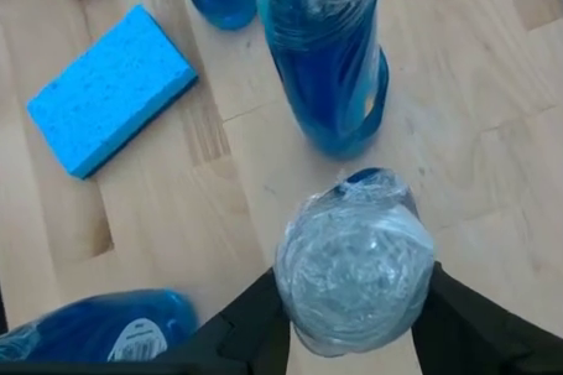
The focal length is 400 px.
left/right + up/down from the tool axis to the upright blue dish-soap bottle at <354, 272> right 0.000 m, then up 0.012 m
